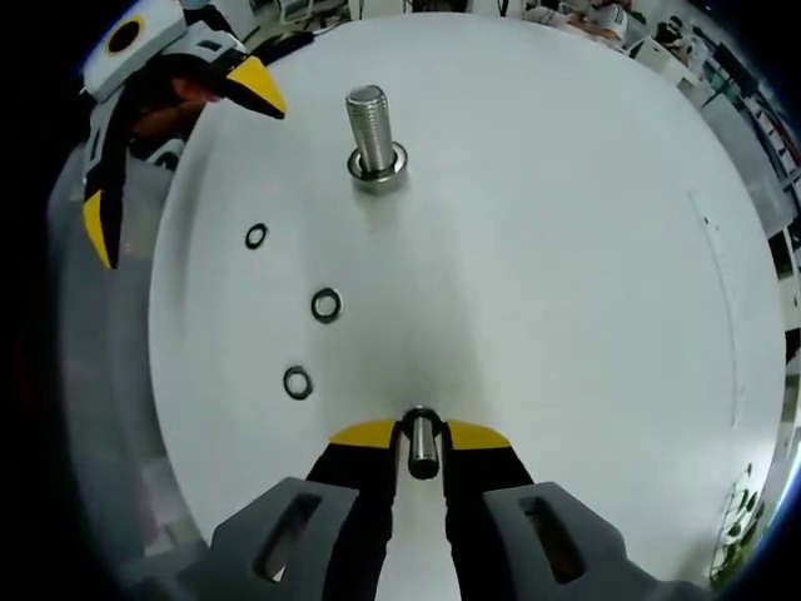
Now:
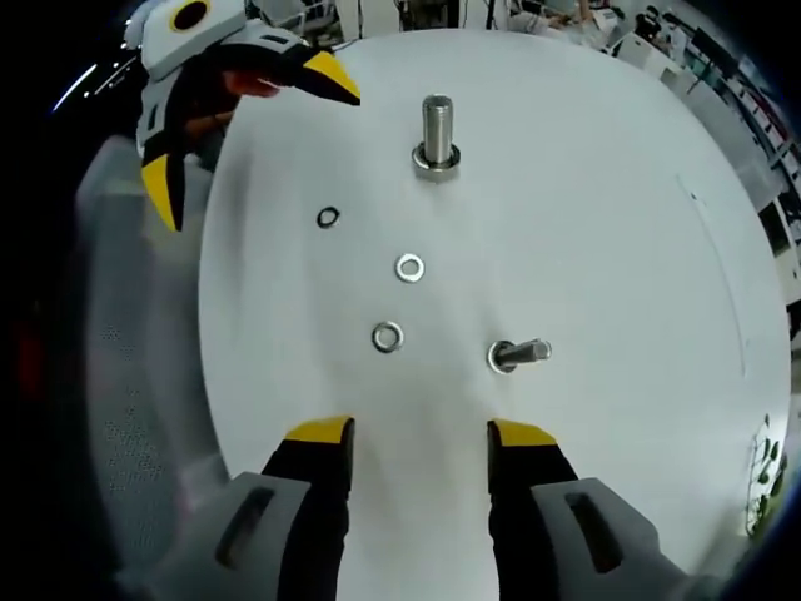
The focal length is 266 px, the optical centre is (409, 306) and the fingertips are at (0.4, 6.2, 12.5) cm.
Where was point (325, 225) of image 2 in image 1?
[253, 245]
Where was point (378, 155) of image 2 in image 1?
[320, 161]
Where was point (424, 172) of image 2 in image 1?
[361, 183]
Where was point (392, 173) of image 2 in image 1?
[330, 184]
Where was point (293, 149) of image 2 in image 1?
[242, 155]
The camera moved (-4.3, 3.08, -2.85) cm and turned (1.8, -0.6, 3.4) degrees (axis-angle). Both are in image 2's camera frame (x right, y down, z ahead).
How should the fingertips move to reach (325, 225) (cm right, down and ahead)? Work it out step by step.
Same point in image 1: (253, 245)
Lens distortion: too large to triangulate
Depth by eye ~ 18.4 cm
Right of the camera ~ -6.2 cm
Down from the camera ~ -6.0 cm
Offset = (right, down, depth) - fingertips = (-6.2, -6.0, 18.4) - (0.4, 6.2, 12.5) = (-6.6, -12.2, 5.9) cm
Is that point where the fingertips would close? no
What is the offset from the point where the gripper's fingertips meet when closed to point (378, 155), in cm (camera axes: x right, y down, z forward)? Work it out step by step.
Same point in image 1: (320, 161)
Lens distortion: too large to triangulate
Depth by eye ~ 19.8 cm
Right of the camera ~ -2.6 cm
Down from the camera ~ -12.7 cm
Offset = (right, down, depth) - fingertips = (-2.6, -12.7, 19.8) - (0.4, 6.2, 12.5) = (-3.0, -18.9, 7.3) cm
Is that point where the fingertips would close? no
